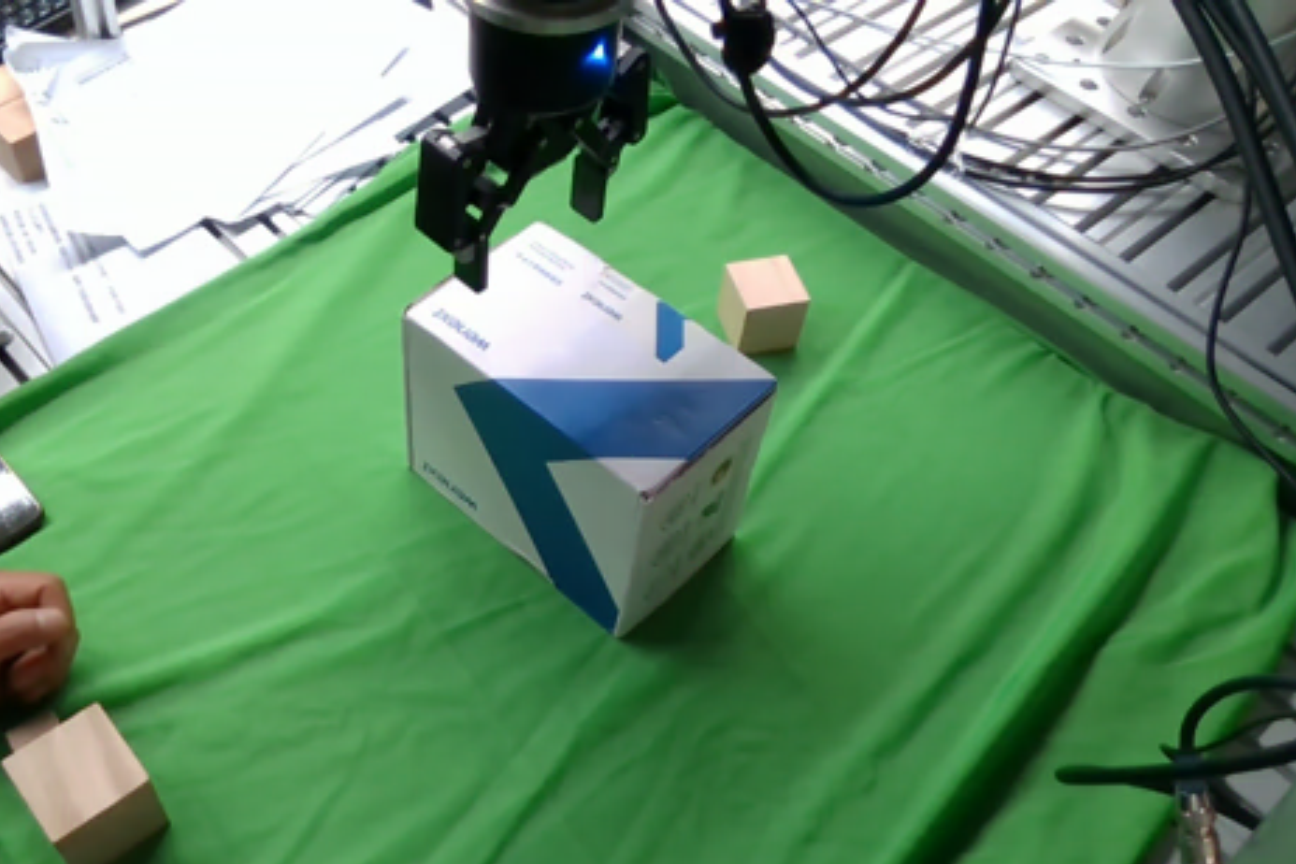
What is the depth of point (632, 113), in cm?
71.4
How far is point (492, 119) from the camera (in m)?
0.647
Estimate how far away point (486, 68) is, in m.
0.631
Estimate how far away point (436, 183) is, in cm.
65.7
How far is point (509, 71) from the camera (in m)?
0.623
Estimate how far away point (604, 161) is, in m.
0.724
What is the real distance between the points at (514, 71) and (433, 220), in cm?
9.0
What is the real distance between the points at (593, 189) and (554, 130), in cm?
7.5
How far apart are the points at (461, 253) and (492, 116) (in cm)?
8.2
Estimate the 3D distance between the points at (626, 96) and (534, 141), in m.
0.080
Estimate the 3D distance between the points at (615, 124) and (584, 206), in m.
0.051
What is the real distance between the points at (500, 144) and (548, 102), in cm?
3.7
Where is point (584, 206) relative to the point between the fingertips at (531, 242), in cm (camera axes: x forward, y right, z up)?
1.4, 3.2, 2.4
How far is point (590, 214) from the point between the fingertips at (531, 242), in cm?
4.2
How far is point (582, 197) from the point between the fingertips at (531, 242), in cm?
4.3
